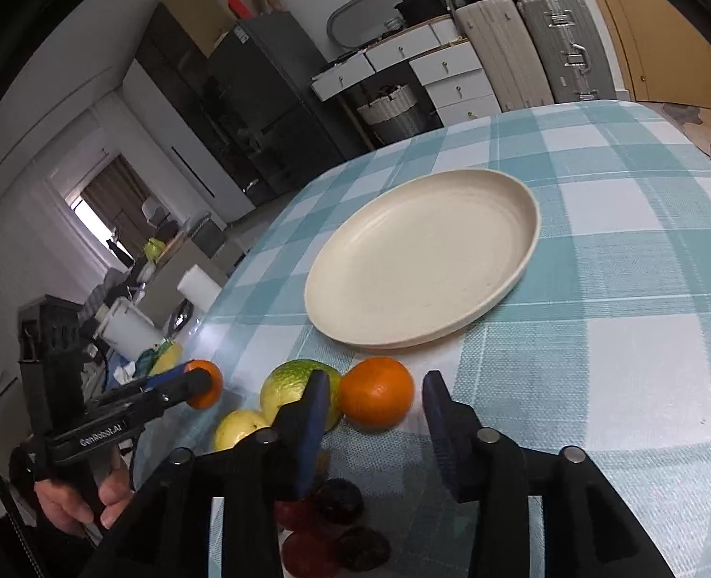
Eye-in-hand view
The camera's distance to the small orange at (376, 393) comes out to 14 centimetres.
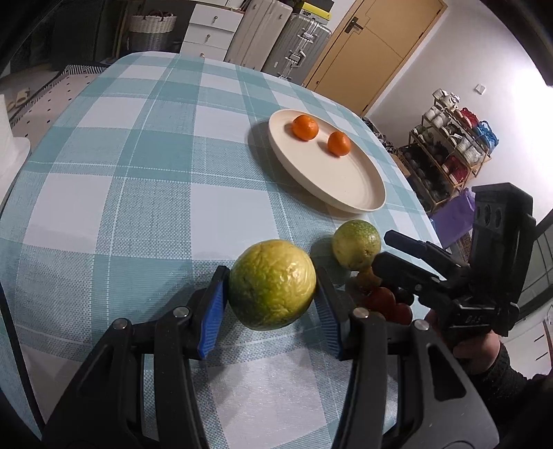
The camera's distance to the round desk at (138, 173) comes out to 17 centimetres.
